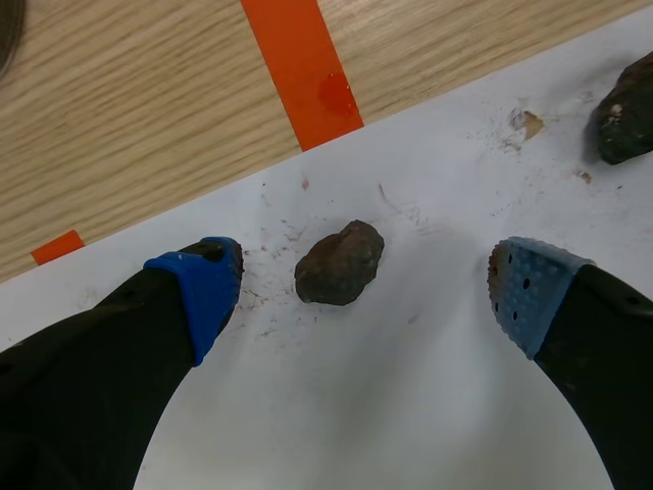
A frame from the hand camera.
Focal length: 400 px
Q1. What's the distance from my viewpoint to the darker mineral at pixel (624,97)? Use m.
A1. Looks like 0.101 metres.

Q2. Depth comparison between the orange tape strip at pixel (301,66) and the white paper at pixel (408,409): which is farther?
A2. I'd go with the white paper.

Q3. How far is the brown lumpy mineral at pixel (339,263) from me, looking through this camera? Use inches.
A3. Somewhere near 4.3 inches.

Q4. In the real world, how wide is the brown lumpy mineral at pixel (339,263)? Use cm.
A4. Around 1.9 centimetres across.

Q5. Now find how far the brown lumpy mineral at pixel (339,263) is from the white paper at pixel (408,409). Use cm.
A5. 6.7 centimetres or so.

